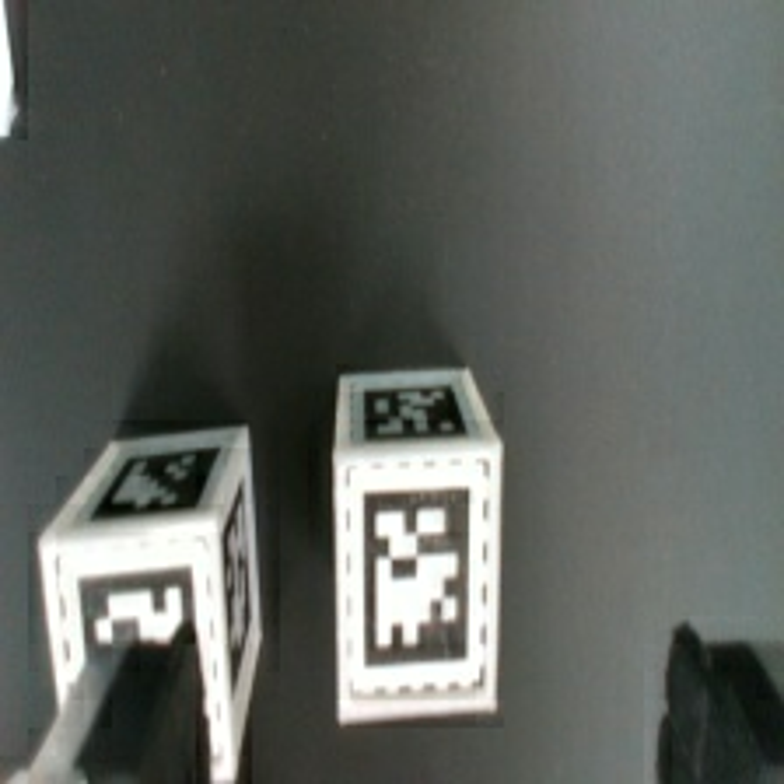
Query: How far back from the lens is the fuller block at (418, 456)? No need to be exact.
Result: ~4 in
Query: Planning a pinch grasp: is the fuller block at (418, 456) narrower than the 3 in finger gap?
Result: Yes
